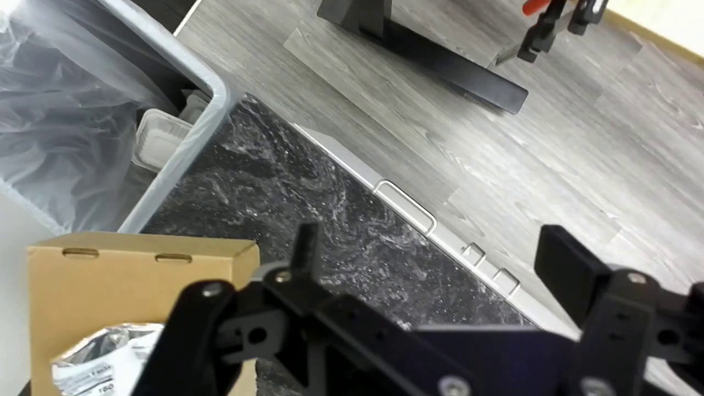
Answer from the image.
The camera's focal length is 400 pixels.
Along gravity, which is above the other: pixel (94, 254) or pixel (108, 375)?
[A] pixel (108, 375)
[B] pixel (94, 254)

A

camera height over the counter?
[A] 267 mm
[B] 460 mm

B

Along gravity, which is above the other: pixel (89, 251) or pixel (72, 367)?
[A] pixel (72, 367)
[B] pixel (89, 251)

A

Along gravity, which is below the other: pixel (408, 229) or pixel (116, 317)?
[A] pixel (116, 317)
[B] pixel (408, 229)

B

